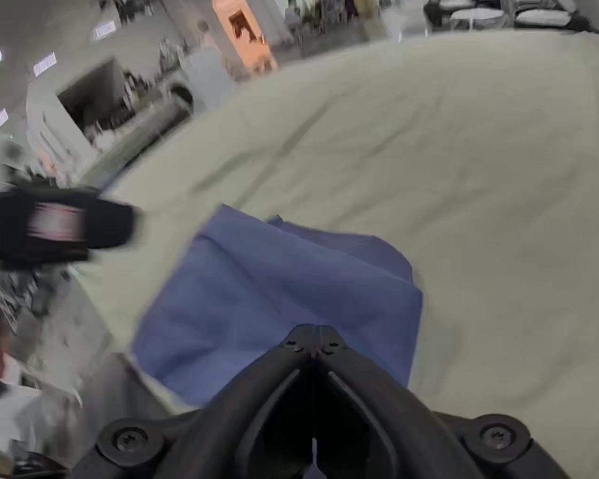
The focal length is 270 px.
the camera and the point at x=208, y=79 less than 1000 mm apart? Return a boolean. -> False
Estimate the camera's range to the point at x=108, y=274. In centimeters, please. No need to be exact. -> 41 cm
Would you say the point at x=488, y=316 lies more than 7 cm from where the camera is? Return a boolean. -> True
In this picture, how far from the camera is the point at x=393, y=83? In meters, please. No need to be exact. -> 0.45 m
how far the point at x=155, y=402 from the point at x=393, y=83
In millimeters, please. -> 623 mm
